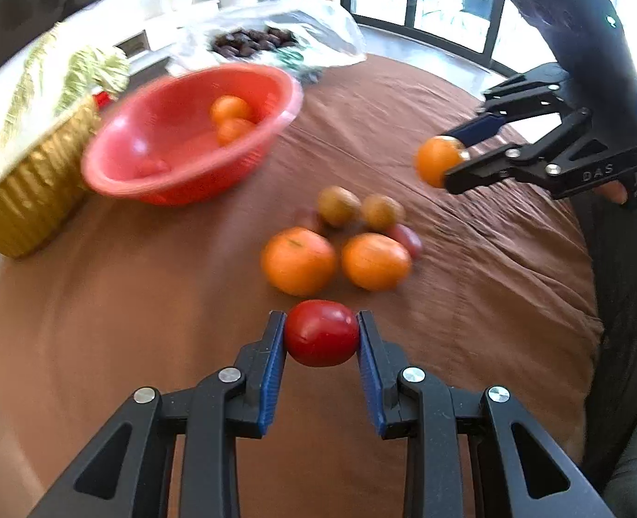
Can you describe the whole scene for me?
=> Two black grippers are holding fruit over a surface covered with brown cloth, where orange, brownish and reddish fruits sit in a small group. Behind them are a red bowl with orange fruit in it, a gold-coloured basket with leafy greens, and a clear plastic bag of dark items. Bright windows are visible at the top right.
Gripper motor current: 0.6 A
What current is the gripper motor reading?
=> The gripper motor current reads 0.6 A.
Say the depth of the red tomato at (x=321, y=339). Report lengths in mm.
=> ~102 mm
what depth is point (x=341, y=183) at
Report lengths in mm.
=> ~222 mm
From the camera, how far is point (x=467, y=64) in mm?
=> ~1541 mm
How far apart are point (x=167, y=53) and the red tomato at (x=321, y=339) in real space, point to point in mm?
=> ~2326 mm
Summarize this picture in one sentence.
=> A robot gripper holds a shiny red tomato-like fruit above a brown cloth-covered surface with other fruit, a red bowl and a second gripper holding an orange fruit.
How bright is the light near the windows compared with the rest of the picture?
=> Much brighter, nearly washed out
